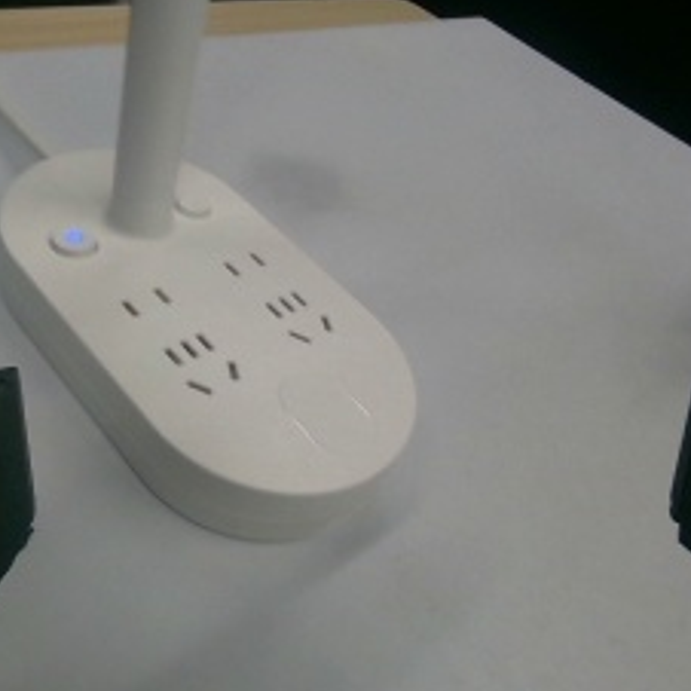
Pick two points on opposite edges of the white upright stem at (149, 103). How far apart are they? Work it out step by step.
Actual size ≈ 2.0 cm
Edge pixels: (125, 100), (188, 109)
Apparent size = √((188 - 125)² + (109 - 100)²) = 64 px
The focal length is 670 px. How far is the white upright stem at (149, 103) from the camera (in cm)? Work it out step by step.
Distance from the camera = focal length · actual size / apparent size = 670 · 2.0 / 64 = 20.9 cm
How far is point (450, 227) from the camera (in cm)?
36.2
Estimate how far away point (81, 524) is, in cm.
19.7
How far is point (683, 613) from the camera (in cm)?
23.3
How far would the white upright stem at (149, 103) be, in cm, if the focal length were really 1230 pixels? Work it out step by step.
Distance from the camera = focal length · actual size / apparent size = 1230 · 2.0 / 64 = 38.4 cm
